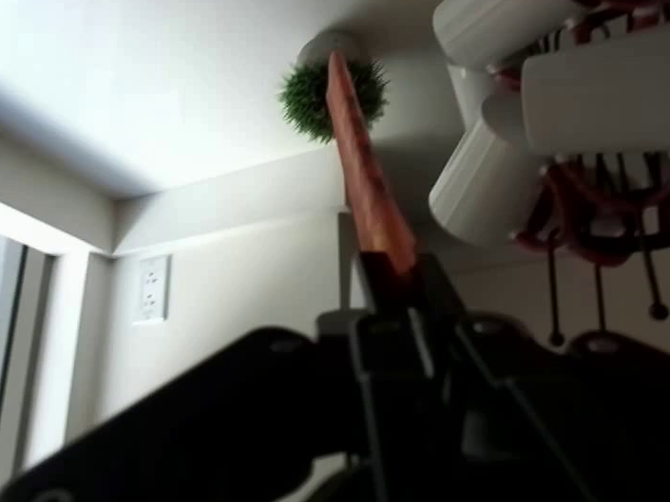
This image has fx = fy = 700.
<question>Between the small green plant at (309, 99) and the spot at pixel (9, 293), what's the distance? No need to be exact.</question>
<answer>Around 705 millimetres, point to point.</answer>
<question>Please tell me the depth of the spot at pixel (249, 256) as seen from the camera. No need to be exact.</question>
<answer>Close to 1046 millimetres.</answer>
<question>What's farther from the viewpoint: the spot at pixel (3, 128) or the small green plant at (309, 99)?</question>
<answer>The spot at pixel (3, 128) is the farther one.</answer>
<question>Tell me how far it is between the spot at pixel (341, 204) and the spot at pixel (3, 128). No need to be exact.</question>
<answer>Best guess: 501 millimetres.</answer>
<question>Assess if the spot at pixel (313, 105) is at a larger distance from the camera than the spot at pixel (376, 322). (Y/N)</question>
<answer>Y</answer>
<question>If you measured straight from the spot at pixel (280, 108) to the spot at pixel (249, 256) with a ruler, what would you get? No need to be exact.</question>
<answer>Just about 245 millimetres.</answer>
